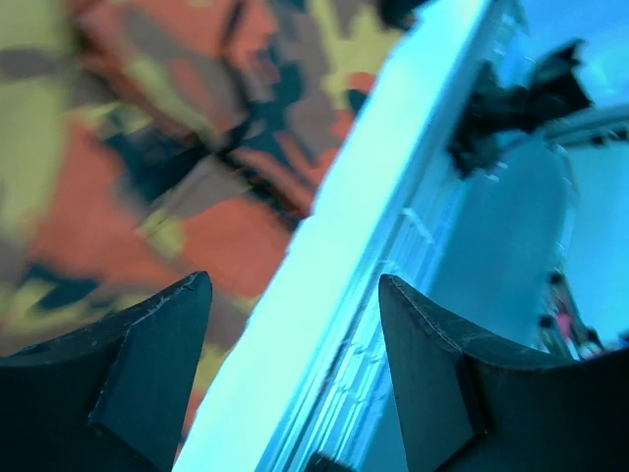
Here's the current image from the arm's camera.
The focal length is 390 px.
* **the cloth seen at (173, 130) L/R:** Left
* **depth to the cloth seen at (173, 130):** 24 centimeters
